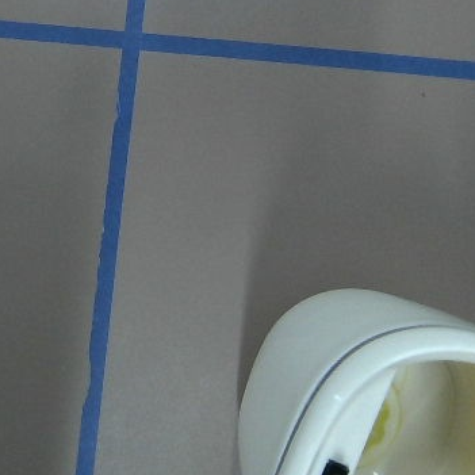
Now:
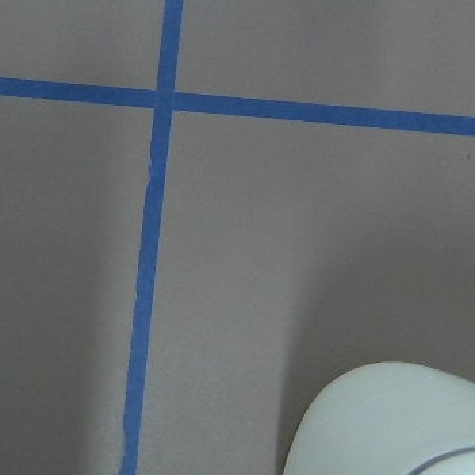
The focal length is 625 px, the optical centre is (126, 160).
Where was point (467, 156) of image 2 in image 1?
[421, 94]
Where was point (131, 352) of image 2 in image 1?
[98, 283]
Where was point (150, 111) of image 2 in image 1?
[119, 51]
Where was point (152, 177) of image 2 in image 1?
[120, 115]
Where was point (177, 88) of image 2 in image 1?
[145, 30]
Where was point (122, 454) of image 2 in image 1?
[88, 382]
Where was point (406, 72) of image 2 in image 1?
[363, 14]
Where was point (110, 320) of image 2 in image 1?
[78, 252]
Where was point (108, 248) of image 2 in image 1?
[77, 182]
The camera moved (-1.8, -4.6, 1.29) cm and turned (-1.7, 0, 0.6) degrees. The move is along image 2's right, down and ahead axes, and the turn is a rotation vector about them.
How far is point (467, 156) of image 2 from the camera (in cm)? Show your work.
Match in image 1: (421, 94)
Lens distortion: small
Without the rotation = (421, 94) rotated by (1.7, 0, -0.6) degrees = (421, 72)
Disparity in y = 72 - 156 = -84 px
Pixels from centre = 72 - 160 = -88 px
Depth = (focal length × move down - pixels from centre × move ahead) / disparity = (625 × (-4.6) - (-88) × 1.29) / (-84) = (-2875 - (-113.52)) / (-84) = -2761.48 / (-84) = 32.9 cm
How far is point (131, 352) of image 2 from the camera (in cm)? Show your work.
Match in image 1: (98, 283)
Lens distortion: small
Without the rotation = (98, 283) rotated by (1.7, 0, -0.6) degrees = (99, 264)
Disparity in y = 264 - 352 = -88 px
Pixels from centre = 264 - 160 = 104 px
Depth = (focal length × move down - pixels from centre × move ahead) / disparity = (625 × (-4.6) - 104 × 1.29) / (-88) = (-2875 - 134.16) / (-88) = -3009.16 / (-88) = 34.2 cm
